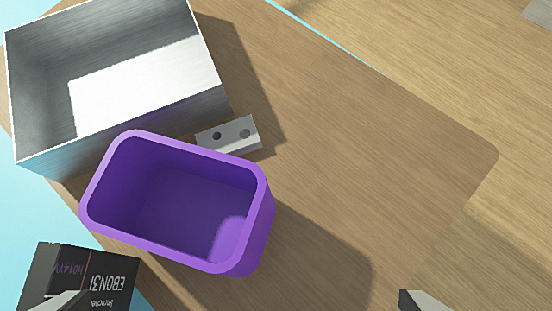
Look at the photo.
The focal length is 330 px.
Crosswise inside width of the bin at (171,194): 7 cm
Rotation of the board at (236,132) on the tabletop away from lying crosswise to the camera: 20 degrees
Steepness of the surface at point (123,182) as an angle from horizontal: 90 degrees
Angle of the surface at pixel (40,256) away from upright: 90 degrees
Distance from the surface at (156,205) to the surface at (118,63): 19 cm
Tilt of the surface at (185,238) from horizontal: 0 degrees
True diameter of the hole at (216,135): 1 cm
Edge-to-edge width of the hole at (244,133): 1 cm
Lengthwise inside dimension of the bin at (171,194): 12 cm
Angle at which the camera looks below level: 68 degrees
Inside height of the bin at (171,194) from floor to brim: 7 cm
